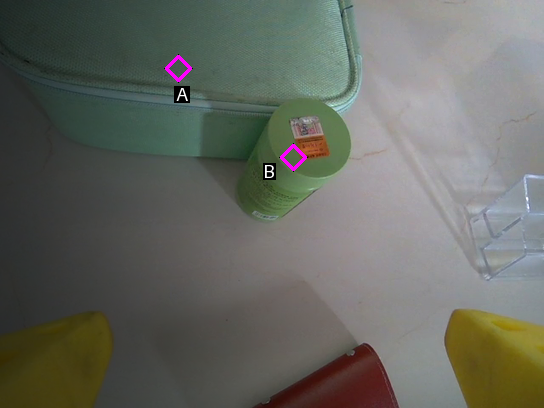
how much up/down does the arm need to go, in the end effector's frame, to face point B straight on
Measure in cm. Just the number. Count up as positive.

1.8

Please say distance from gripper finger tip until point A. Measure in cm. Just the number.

15.9

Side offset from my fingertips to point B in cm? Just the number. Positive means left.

-0.9

